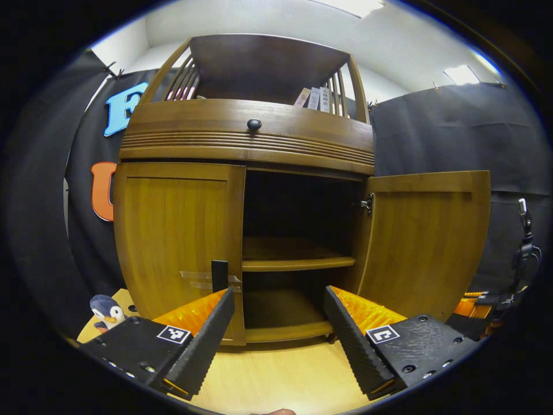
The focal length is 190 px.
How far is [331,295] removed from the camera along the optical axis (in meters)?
0.122

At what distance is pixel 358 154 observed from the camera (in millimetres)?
358

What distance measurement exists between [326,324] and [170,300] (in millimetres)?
441

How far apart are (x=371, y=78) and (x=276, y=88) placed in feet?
3.598

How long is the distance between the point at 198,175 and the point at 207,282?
23.2cm

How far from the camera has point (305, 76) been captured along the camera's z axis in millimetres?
554

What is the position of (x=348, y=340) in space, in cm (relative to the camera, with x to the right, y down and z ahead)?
(4.1, 8.8, 7.5)

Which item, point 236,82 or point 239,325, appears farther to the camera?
point 236,82

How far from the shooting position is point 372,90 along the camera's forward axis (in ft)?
3.327

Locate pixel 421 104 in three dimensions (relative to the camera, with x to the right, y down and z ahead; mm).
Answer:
(791, -652, 615)

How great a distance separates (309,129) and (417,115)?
0.910 metres

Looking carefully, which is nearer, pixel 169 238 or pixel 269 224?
pixel 169 238

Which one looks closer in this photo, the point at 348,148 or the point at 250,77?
the point at 348,148

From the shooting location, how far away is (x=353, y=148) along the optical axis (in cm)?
35.7

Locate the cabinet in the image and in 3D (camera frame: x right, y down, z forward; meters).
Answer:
(249,139), at (-0.050, -0.140, 0.311)

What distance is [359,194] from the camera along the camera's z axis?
403 mm

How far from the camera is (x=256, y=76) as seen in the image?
1.834ft

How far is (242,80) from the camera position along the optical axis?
578 mm
